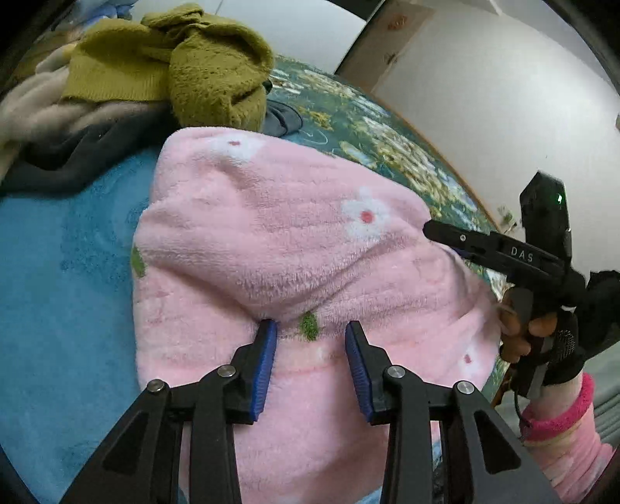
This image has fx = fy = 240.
What is the distance between the camera and the spot at (381,365)? Use a full sentence.
The picture puts the spot at (381,365) at a depth of 81 mm.
Where in the image can you see a pink fleece garment?
(271,240)
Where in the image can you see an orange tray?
There isn't an orange tray in this view.
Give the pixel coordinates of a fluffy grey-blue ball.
I can't find the fluffy grey-blue ball in this picture.
Less than 84 mm from the camera: is that where the spot at (251,324) is? (yes/no)
no
